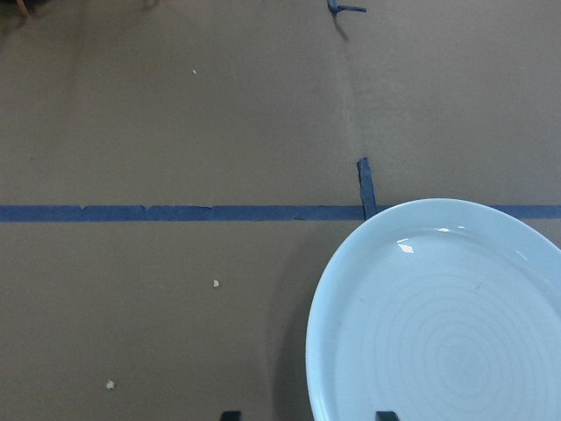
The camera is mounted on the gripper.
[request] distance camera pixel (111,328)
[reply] 20.4 centimetres
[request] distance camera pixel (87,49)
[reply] 27.0 centimetres
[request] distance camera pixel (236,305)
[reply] 21.9 centimetres
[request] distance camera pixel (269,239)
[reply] 23.9 centimetres
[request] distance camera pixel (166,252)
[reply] 22.5 centimetres
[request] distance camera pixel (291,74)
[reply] 29.4 centimetres
